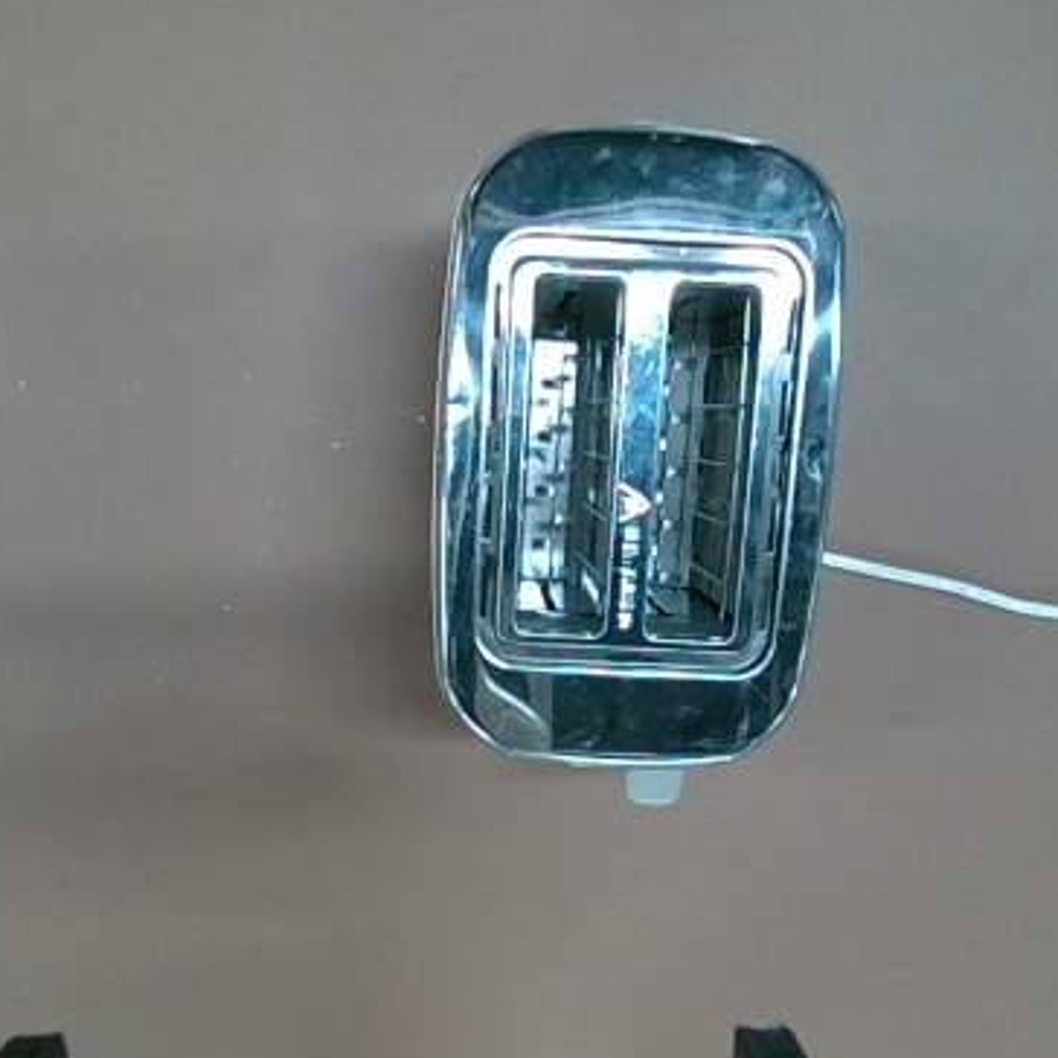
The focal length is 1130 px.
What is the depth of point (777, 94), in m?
0.583
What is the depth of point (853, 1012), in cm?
67.9
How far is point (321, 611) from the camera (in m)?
0.633
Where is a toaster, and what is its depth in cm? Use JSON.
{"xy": [640, 475], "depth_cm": 43.9}
